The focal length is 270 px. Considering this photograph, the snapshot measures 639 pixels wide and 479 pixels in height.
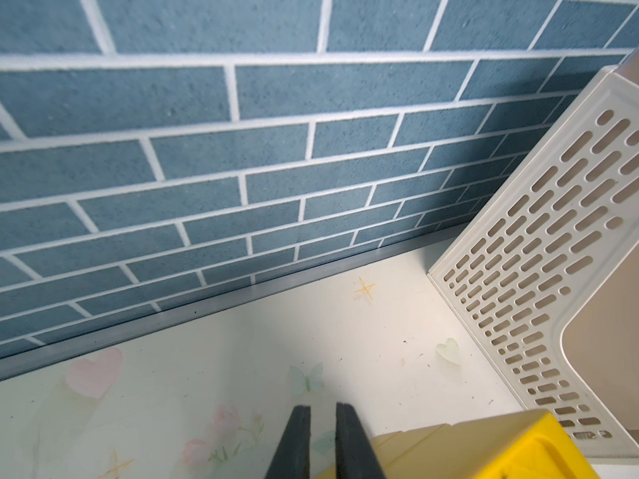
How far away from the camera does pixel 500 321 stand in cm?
32.8

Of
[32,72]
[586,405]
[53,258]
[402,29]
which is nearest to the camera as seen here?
[32,72]

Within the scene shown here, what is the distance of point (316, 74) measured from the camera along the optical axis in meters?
0.203

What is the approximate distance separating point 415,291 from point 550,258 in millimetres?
168

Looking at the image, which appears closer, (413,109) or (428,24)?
(428,24)

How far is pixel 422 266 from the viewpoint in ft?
1.400

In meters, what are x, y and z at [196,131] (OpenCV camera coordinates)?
(-0.088, -0.072, 0.198)

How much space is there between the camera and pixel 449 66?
245 mm

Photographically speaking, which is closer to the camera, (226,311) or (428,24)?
(428,24)

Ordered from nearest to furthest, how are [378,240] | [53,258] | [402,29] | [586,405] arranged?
1. [402,29]
2. [53,258]
3. [586,405]
4. [378,240]

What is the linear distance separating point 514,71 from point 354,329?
12.51 inches

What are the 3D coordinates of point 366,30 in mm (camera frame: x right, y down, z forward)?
(33, -135, 195)

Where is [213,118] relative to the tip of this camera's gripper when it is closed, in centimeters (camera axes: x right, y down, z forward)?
(-7.6, -13.6, 10.4)

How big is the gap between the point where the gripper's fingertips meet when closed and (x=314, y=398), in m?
0.232

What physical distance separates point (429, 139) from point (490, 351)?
269mm

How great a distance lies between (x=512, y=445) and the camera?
0.328 ft

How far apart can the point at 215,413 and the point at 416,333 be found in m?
0.261

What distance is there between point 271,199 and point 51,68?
6.50 inches

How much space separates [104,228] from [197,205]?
7.4 centimetres

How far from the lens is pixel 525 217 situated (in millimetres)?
278

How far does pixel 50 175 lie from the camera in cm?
18.2

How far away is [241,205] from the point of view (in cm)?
26.8

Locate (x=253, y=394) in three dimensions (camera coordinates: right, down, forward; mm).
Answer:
(-73, 162, 290)

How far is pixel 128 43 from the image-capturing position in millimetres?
151

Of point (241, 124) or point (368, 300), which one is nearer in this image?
point (241, 124)

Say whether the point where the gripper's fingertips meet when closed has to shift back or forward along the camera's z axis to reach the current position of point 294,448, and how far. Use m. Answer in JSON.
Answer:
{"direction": "back", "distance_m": 0.025}

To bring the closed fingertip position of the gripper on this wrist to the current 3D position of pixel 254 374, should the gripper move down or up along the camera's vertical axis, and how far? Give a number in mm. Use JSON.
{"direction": "down", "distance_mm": 89}
